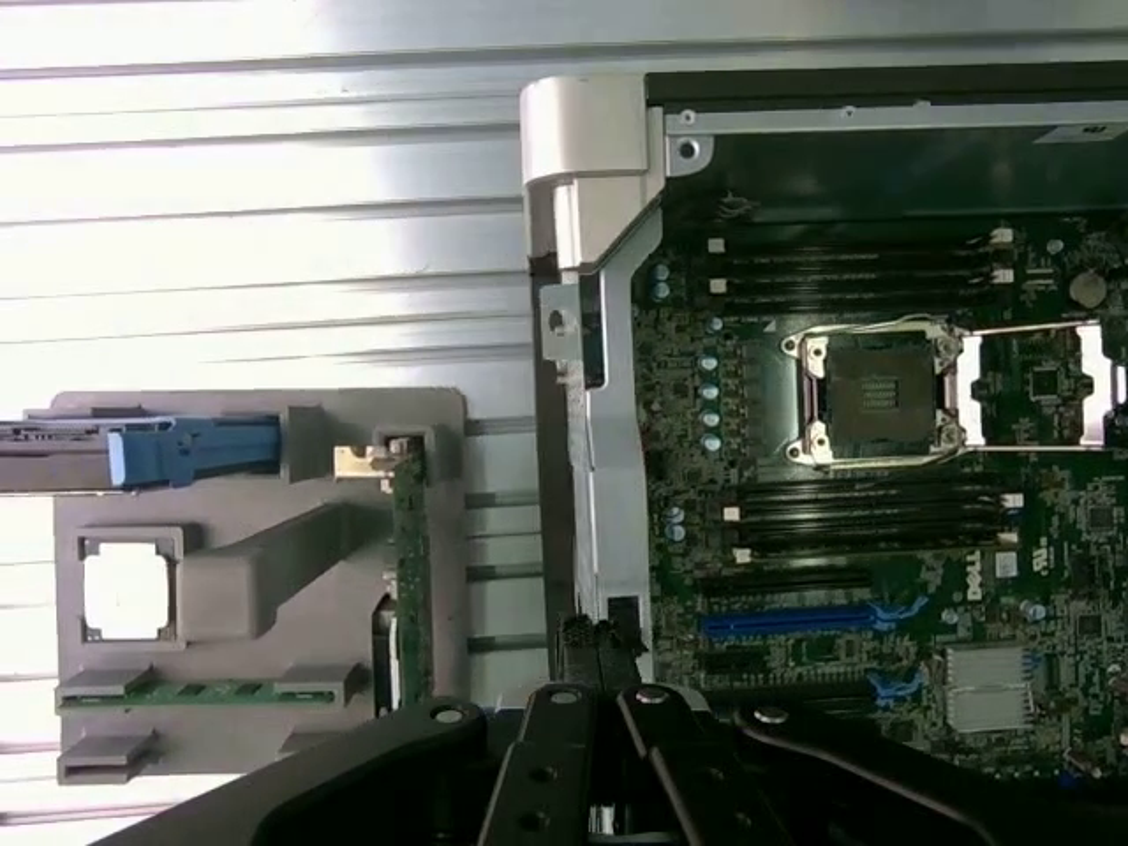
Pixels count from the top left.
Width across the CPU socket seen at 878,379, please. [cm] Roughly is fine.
8 cm.
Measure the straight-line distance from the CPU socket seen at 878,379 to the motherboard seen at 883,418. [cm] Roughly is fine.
2 cm.
